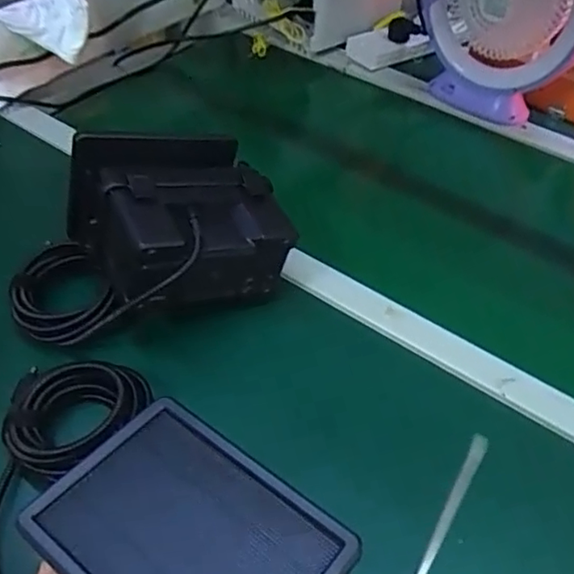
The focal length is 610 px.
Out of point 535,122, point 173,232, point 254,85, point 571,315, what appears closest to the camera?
point 173,232

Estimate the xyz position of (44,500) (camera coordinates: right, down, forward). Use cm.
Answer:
(-14.0, 12.3, 34.4)

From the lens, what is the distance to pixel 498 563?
1.507 feet

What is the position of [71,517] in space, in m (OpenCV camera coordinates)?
(-0.124, 0.132, 0.342)

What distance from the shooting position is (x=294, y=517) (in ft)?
1.124

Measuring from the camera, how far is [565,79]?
0.887 m

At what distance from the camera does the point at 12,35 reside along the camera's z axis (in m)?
0.859

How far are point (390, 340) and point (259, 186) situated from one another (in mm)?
203

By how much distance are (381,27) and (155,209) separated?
69.3 centimetres

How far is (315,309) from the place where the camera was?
0.620 meters

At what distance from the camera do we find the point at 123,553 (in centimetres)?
32.9

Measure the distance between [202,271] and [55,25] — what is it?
0.539 metres

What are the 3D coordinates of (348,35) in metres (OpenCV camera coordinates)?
(0.103, -0.418, 1.058)

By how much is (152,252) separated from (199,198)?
97mm

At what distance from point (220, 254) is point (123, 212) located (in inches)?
3.57

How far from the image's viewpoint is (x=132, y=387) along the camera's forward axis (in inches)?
21.16

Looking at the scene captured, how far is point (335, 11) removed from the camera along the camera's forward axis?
40.09 inches

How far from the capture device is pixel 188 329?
61.3 centimetres

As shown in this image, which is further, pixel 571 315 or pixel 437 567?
pixel 571 315

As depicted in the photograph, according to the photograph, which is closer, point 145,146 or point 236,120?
point 145,146

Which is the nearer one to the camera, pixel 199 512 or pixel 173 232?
pixel 199 512

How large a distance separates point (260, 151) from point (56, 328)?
56.4 centimetres

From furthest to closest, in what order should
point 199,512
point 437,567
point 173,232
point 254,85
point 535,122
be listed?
1. point 254,85
2. point 535,122
3. point 173,232
4. point 437,567
5. point 199,512
